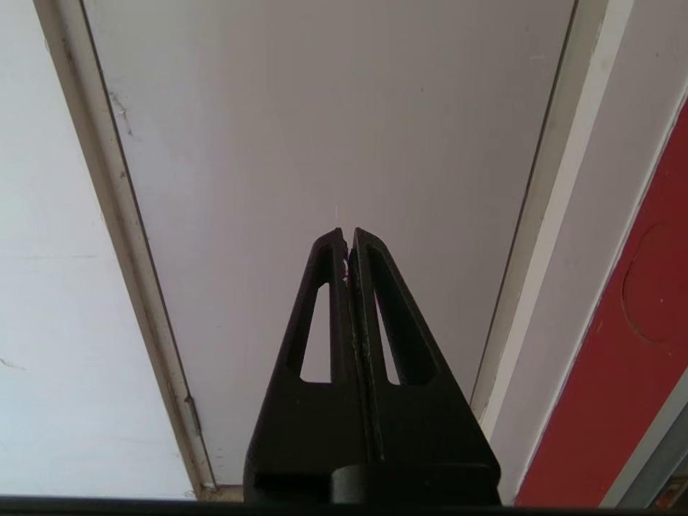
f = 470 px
Q1. Which object, the spot at (535, 124) or the spot at (64, 466), has more distance to the camera?
A1. It would be the spot at (64, 466).

Q2. how far away is the plain white door at (334, 130) from the camera in this shot
A2. I'd estimate 557 millimeters.

Q3. Work out how far the spot at (386, 166) is from the camera's viewpoint.
A3. Its depth is about 589 millimeters.

Q4. Which one's nearer, the spot at (686, 67) or the spot at (549, 253)?
A4. That's the spot at (686, 67).

Q5. Taking the spot at (6, 67) as the closer one, how much farther is the spot at (506, 158)?
A5. Close to 134 millimeters.

